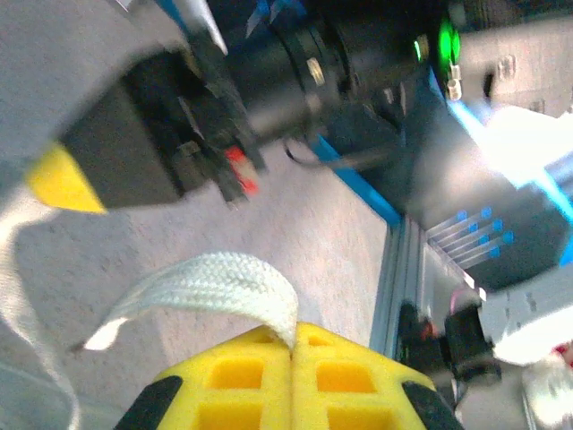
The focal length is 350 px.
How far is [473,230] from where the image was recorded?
695 millimetres

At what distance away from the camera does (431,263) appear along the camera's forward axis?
70.6 cm

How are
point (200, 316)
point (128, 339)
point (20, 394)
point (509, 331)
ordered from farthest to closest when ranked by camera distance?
1. point (509, 331)
2. point (200, 316)
3. point (128, 339)
4. point (20, 394)

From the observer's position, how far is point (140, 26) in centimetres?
50.0

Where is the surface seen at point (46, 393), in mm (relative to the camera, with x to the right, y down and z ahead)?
(-169, 126, 243)

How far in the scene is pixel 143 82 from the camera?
0.144m

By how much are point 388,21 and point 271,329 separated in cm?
15.1

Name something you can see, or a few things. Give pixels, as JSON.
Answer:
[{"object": "lace", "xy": [219, 288]}]

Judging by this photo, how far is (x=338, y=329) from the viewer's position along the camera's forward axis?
0.451 m

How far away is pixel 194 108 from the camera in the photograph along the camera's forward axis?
0.127 meters

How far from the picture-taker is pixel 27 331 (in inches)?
9.97

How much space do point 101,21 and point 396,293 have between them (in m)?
0.588

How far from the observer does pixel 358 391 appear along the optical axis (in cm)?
7.1

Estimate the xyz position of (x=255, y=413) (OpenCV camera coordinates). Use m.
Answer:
(-0.005, 0.033, 0.057)

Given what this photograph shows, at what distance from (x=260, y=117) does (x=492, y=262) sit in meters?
0.729

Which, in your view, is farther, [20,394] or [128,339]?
[128,339]

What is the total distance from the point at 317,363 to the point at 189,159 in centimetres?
11.5

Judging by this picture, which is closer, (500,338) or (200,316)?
(200,316)
